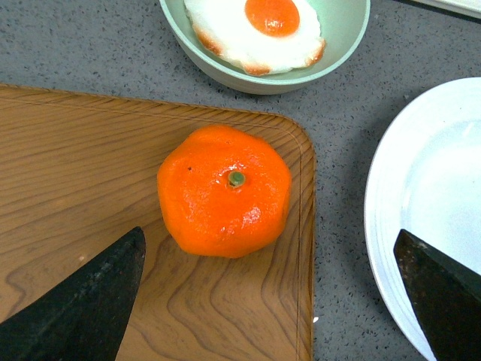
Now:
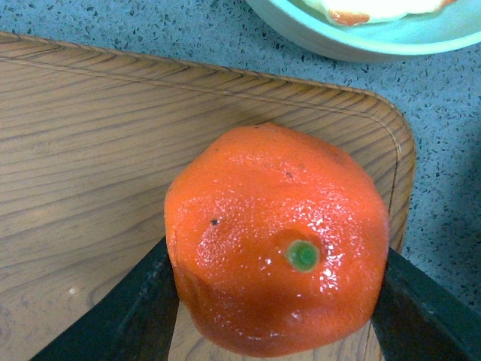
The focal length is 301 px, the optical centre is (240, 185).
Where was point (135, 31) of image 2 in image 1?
[125, 85]
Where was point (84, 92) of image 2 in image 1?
[93, 121]
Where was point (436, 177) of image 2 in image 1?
[332, 168]
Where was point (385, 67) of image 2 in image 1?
[289, 100]
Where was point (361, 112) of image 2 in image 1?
[273, 125]
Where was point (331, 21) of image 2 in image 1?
[248, 73]
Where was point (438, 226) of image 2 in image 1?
[339, 200]
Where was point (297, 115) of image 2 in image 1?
hidden
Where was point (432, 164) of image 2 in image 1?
[329, 159]
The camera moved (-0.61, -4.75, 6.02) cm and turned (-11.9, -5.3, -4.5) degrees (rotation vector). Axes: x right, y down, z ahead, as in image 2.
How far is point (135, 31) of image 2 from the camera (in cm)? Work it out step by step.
In image 1: (125, 85)
Lens distortion: small
Corrected for the turn = (125, 85) rotated by (11.9, 5.3, 4.5) degrees = (157, 5)
Disparity in y = 5 - 31 = -26 px
Pixels from centre = 5 - 185 = -180 px
Depth = (focal length * move down - pixels from centre * move ahead) / disparity = (301 * (-4.75) - (-180) * 6.02) / (-26) = (-1429.75 - (-1083.6)) / (-26) = -346.15 / (-26) = 13.3 cm
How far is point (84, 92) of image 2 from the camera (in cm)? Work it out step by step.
In image 1: (93, 121)
Lens distortion: small
Corrected for the turn = (93, 121) rotated by (11.9, 5.3, 4.5) degrees = (125, 45)
Disparity in y = 45 - 92 = -47 px
Pixels from centre = 45 - 185 = -140 px
Depth = (focal length * move down - pixels from centre * move ahead) / disparity = (301 * (-4.75) - (-140) * 6.02) / (-47) = (-1429.75 - (-842.8)) / (-47) = -586.95 / (-47) = 12.5 cm
